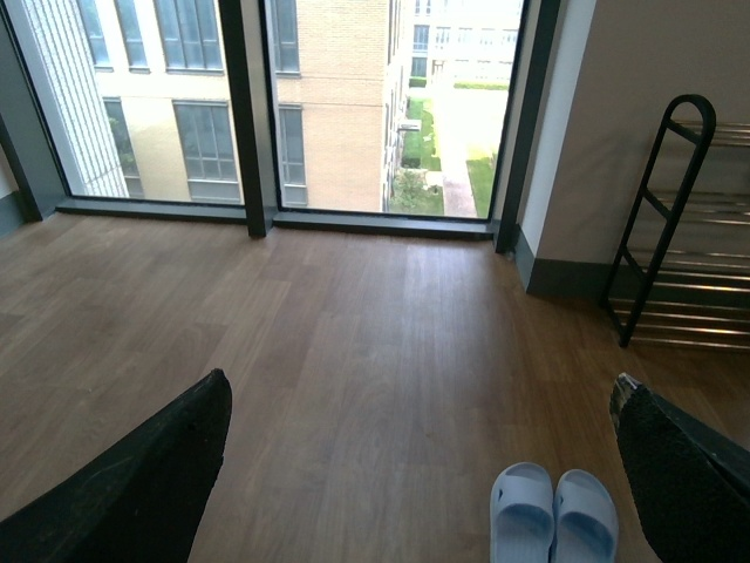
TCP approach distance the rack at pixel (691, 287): 0.8 centimeters
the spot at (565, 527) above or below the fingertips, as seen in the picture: below
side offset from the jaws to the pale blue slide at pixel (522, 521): right by 1.0 centimeters
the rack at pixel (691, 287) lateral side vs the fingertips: right
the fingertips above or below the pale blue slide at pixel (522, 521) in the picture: above
